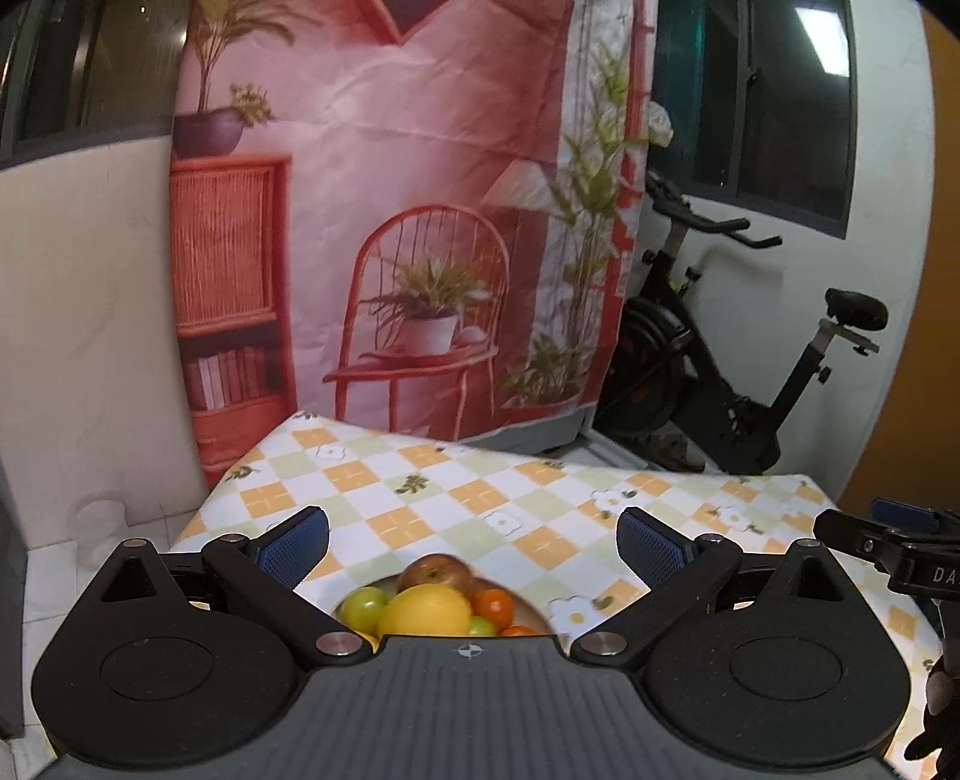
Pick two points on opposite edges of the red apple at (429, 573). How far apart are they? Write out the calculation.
True size ≈ 5.6 cm
Endpoints: (403, 571), (473, 577)
Size in pixels = √((473 - 403)² + (577 - 571)²) = 70 px
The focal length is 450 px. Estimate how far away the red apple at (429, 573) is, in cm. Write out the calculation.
Distance = focal length × true size / size in pixels = 450 × 5.6 / 70 = 36.0 cm
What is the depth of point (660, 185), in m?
1.251
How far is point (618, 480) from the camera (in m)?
0.594
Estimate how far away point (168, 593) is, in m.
0.064
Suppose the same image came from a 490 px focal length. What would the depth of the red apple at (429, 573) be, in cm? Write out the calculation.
Distance = focal length × true size / size in pixels = 490 × 5.6 / 70 = 39.2 cm
